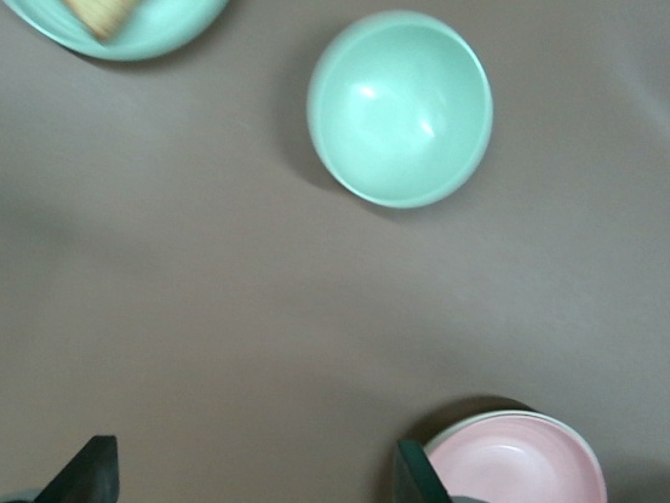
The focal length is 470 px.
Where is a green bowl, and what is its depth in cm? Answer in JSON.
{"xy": [400, 109], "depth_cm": 38.6}
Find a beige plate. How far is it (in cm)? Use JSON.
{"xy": [570, 432], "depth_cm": 42.7}
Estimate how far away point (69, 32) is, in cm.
35.9
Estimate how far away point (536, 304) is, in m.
0.43
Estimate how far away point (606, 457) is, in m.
0.47
